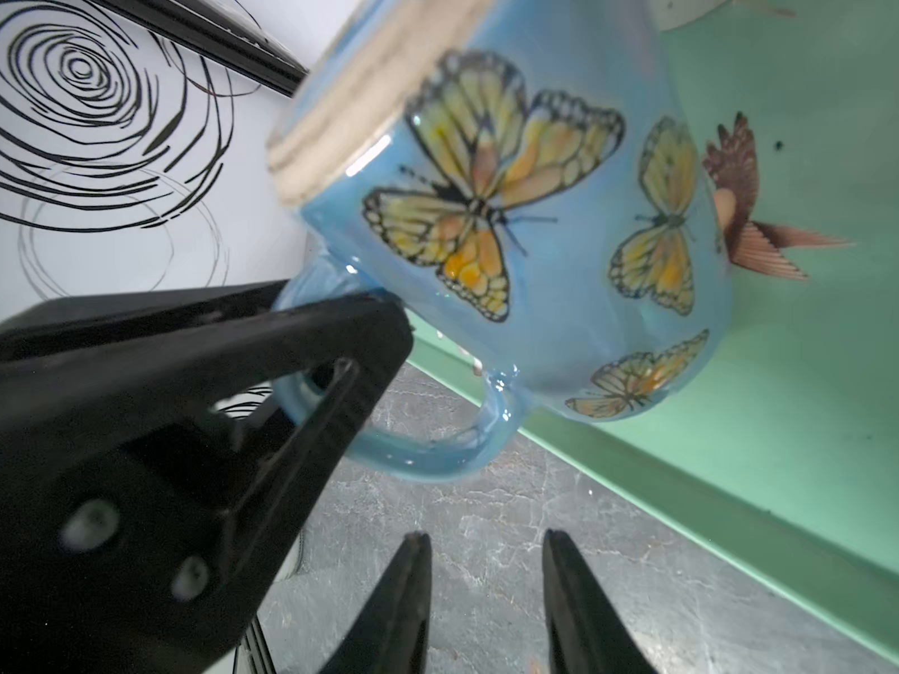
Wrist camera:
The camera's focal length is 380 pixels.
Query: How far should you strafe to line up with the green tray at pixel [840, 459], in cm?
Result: Estimate: 10.6cm to the right.
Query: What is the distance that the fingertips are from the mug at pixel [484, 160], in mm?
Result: 84mm from the fingertips.
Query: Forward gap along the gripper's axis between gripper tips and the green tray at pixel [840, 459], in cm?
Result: That'd be 2.4cm.
